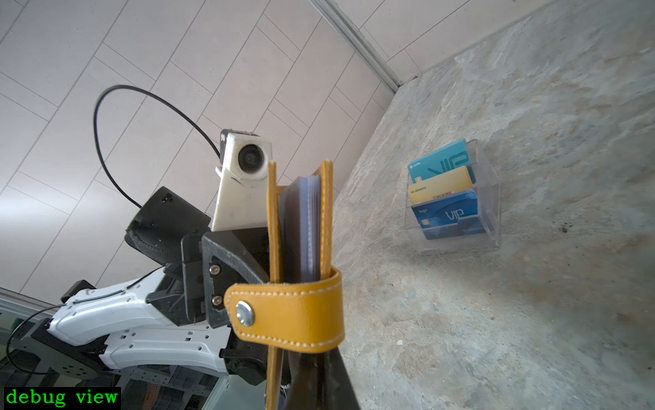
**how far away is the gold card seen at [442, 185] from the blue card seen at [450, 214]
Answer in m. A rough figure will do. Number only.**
0.04

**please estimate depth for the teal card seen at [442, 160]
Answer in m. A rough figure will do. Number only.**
0.33

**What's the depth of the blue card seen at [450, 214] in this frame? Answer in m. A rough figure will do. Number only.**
0.31

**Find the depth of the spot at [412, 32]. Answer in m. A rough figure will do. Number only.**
0.61

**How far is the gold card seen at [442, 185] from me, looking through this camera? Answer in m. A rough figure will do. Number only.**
0.32

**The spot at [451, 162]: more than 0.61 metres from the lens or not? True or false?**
false

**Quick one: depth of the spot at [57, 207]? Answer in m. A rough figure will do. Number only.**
0.55

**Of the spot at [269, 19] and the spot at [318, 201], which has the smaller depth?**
spot at [318, 201]

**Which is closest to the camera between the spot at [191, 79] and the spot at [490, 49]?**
spot at [490, 49]

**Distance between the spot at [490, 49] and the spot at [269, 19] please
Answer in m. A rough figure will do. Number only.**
0.55

